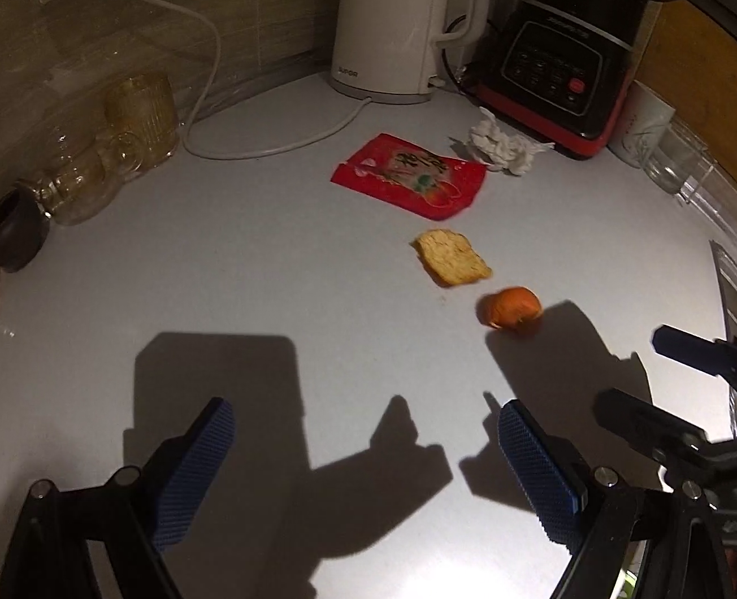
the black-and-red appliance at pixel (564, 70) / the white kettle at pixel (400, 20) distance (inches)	8
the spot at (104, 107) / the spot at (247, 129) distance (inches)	6
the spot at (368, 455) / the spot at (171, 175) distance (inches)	12
